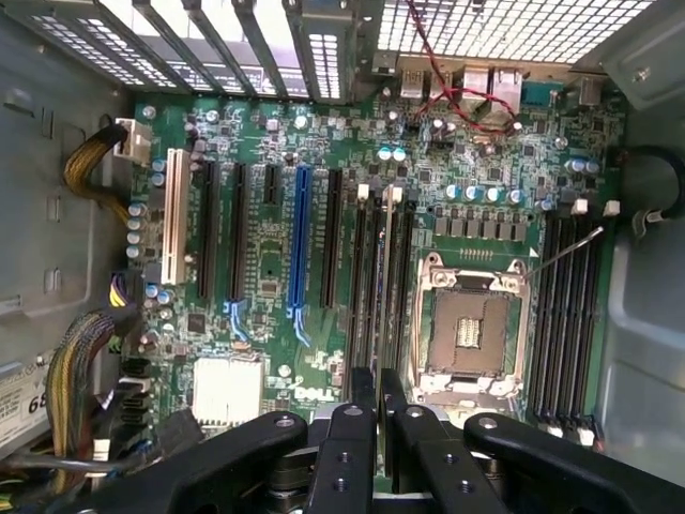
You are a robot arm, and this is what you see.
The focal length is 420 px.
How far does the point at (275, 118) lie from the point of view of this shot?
approximately 276 millimetres

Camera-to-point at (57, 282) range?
approximately 226 millimetres

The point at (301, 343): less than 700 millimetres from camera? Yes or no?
yes

